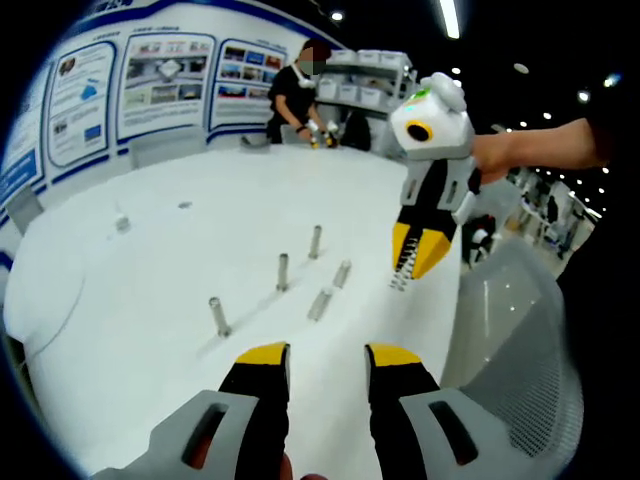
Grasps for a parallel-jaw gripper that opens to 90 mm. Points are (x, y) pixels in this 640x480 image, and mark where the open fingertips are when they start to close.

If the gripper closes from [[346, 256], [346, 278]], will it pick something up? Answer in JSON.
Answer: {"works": false, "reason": "slips"}

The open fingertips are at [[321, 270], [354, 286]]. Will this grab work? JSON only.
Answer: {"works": false, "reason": "slips"}

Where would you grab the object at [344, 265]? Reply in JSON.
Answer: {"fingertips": [[327, 264], [360, 277]]}

